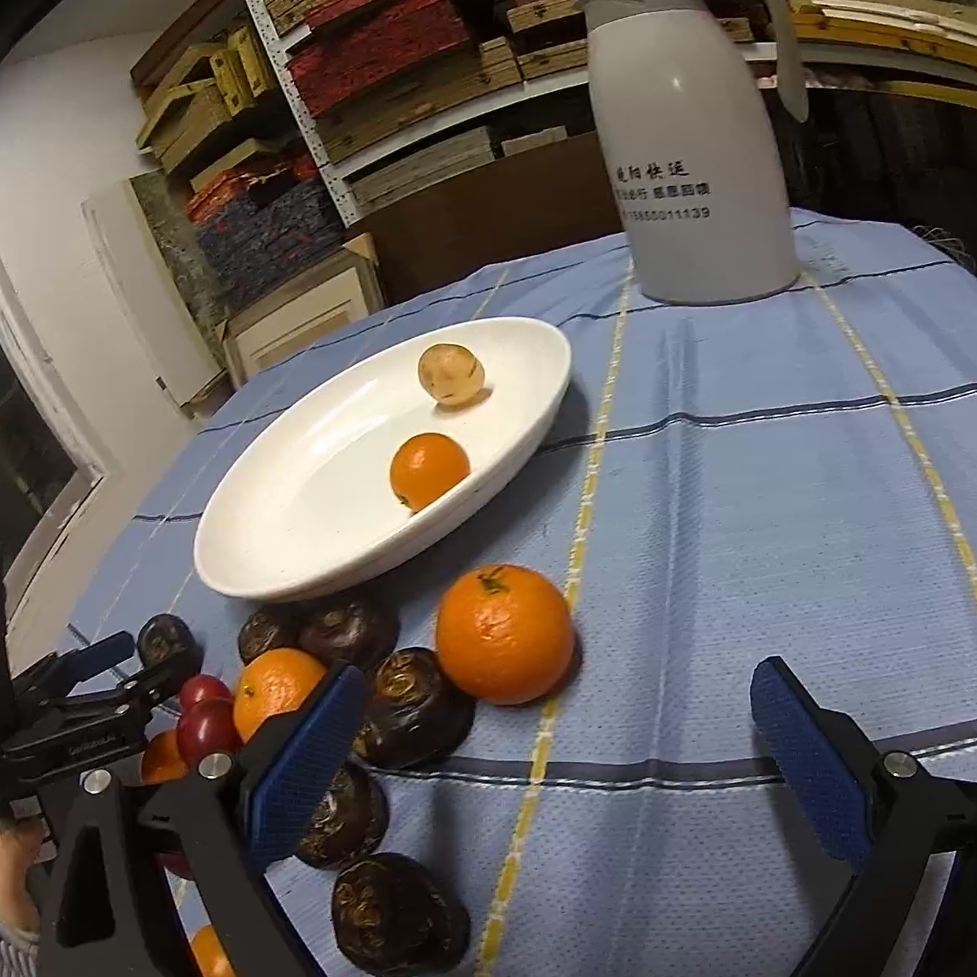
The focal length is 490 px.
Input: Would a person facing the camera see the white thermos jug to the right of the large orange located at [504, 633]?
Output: no
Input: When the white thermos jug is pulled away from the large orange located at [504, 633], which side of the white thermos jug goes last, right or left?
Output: left
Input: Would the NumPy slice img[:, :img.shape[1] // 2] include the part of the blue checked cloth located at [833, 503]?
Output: no
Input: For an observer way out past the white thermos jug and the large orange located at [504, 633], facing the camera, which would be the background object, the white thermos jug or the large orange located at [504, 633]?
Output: the large orange
